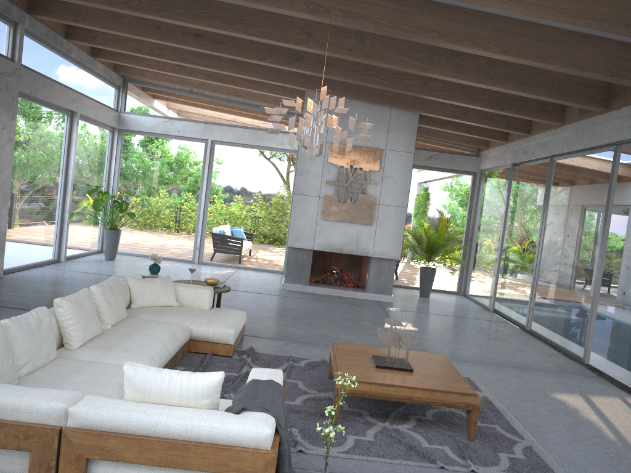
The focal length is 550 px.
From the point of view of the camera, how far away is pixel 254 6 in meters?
5.51

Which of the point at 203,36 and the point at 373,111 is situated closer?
the point at 203,36

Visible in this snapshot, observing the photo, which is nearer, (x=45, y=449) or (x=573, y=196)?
(x=45, y=449)

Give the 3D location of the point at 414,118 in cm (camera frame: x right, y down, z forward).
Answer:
(174, -207, 960)

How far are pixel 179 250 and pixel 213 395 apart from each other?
950 cm

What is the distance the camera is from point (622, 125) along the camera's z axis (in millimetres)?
6356

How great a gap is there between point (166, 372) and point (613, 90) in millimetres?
6315

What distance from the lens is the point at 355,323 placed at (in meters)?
7.61

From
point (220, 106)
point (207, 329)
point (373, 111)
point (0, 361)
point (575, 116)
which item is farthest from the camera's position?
point (220, 106)

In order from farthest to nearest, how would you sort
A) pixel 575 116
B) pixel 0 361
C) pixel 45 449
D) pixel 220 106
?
pixel 220 106 → pixel 575 116 → pixel 0 361 → pixel 45 449

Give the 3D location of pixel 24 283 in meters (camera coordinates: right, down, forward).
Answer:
(-4.03, 0.65, 7.56)

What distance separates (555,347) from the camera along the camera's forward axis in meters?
7.54

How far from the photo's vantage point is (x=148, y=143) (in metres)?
11.7

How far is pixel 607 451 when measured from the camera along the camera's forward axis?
408cm

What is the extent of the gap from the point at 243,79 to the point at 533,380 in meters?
7.10

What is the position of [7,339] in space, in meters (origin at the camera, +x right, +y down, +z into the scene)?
(-1.83, 0.61, 3.25)

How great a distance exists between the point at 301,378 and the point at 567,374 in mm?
3259

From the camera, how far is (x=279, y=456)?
2.68 meters

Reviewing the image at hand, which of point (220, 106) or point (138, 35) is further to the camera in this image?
point (220, 106)

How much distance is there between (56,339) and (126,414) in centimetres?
179

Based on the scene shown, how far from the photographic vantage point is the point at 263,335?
20.7ft

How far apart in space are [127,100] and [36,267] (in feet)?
14.3

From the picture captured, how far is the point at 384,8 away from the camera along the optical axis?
5435mm
